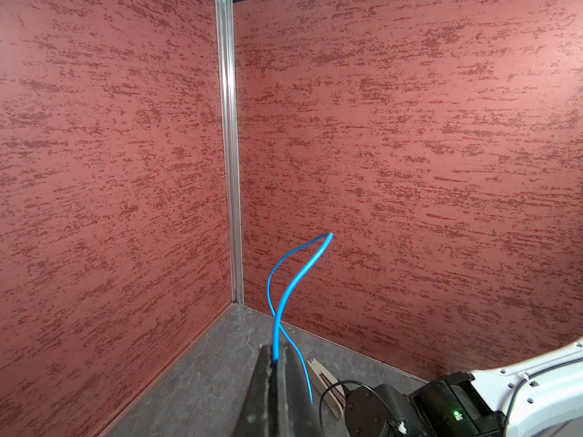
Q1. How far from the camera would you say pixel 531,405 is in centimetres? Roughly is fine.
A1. Roughly 30 centimeters.

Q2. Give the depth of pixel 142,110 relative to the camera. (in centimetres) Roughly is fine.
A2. Roughly 52 centimeters.

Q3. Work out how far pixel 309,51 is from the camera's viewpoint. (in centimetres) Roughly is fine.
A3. Roughly 64 centimeters.

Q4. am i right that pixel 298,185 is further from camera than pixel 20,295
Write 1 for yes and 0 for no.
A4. 1

